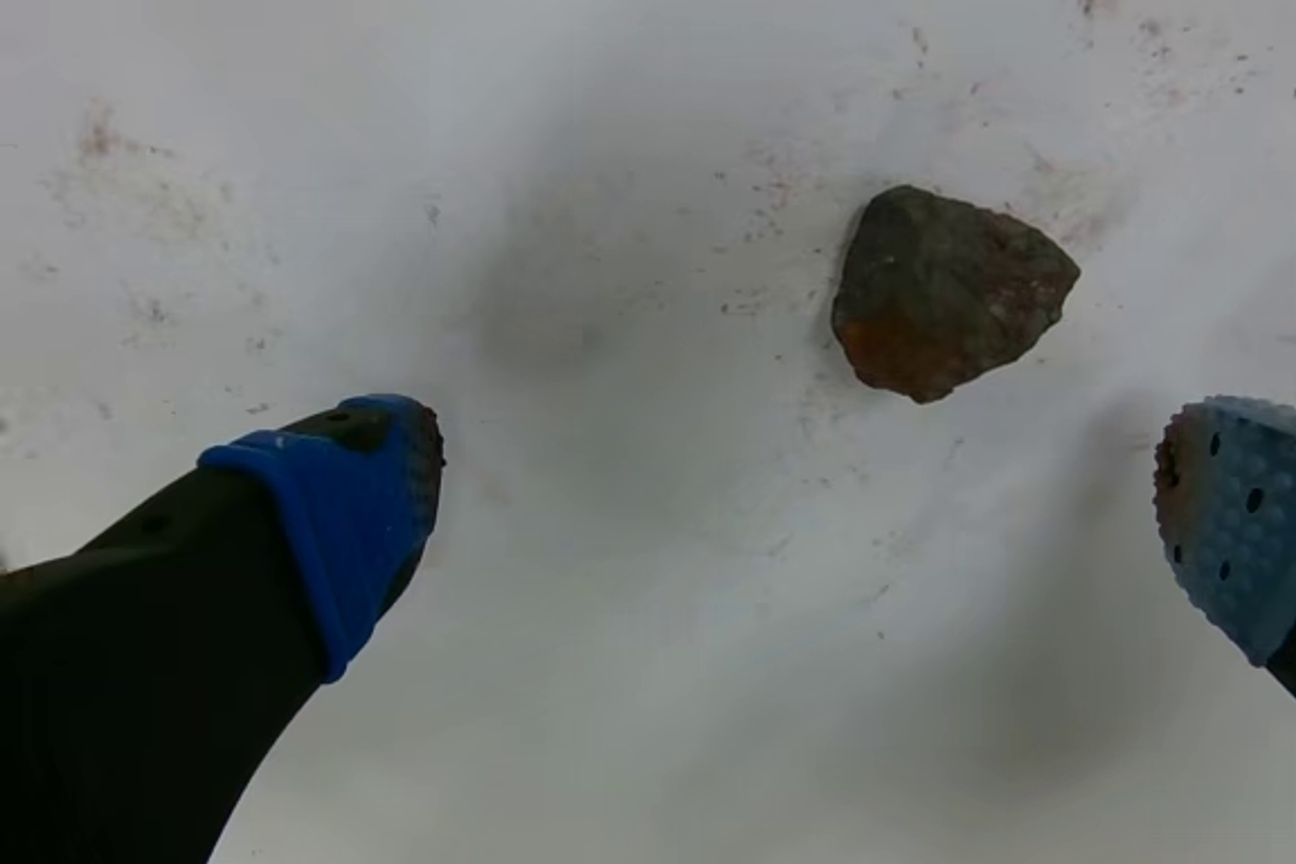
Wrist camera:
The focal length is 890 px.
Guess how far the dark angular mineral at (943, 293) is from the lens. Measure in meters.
0.103 m

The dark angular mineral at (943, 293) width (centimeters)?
2.6 cm

